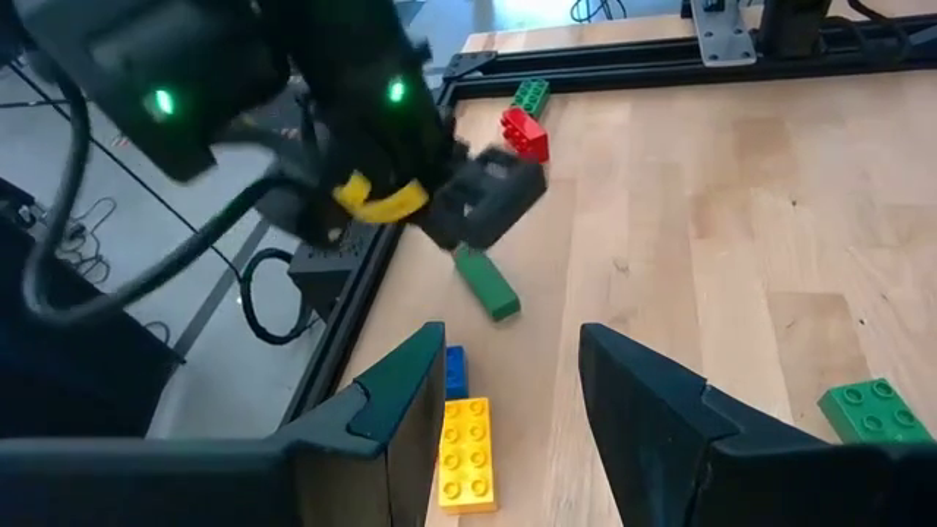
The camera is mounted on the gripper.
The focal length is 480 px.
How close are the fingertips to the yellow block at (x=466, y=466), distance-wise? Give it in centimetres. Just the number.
19.5

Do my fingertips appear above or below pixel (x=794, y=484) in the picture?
above

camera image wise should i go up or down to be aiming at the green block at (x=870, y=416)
down

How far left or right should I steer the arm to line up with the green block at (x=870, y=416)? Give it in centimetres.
right 20.3

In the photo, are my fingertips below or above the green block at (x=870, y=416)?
above

